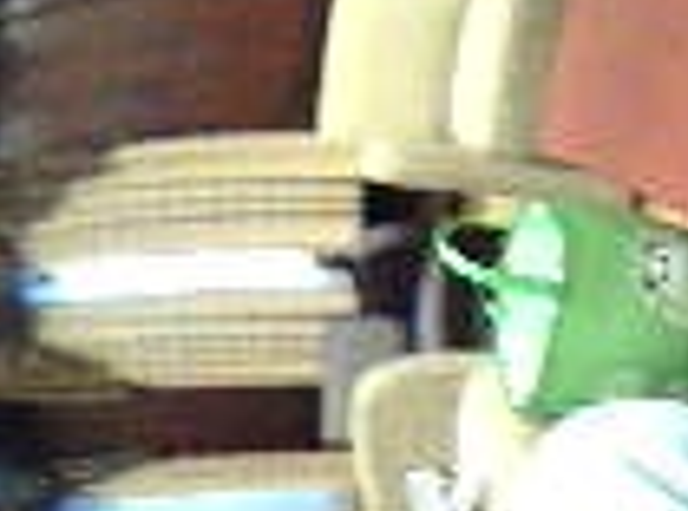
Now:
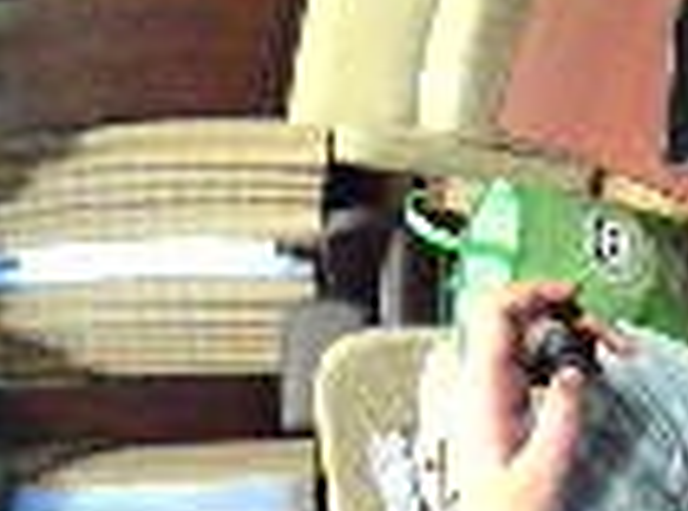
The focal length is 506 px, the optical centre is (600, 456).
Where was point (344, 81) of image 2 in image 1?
[373, 93]
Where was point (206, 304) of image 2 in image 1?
[246, 317]
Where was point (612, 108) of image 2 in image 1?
[671, 131]
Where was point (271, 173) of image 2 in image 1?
[306, 186]
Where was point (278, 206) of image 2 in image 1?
[315, 219]
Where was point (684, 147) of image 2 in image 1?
out of view
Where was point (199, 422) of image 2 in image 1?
[243, 434]
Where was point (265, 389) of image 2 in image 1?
[308, 402]
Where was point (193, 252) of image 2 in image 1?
[230, 265]
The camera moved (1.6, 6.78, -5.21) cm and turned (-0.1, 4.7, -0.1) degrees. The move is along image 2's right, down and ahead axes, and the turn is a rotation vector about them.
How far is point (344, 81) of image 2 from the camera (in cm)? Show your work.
In image 1: (373, 93)
Lens distortion: too large to triangulate
Depth by eye ≈ 118.3 cm
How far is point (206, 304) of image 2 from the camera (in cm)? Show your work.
In image 1: (246, 317)
Lens distortion: too large to triangulate
Depth by eye ≈ 265.9 cm
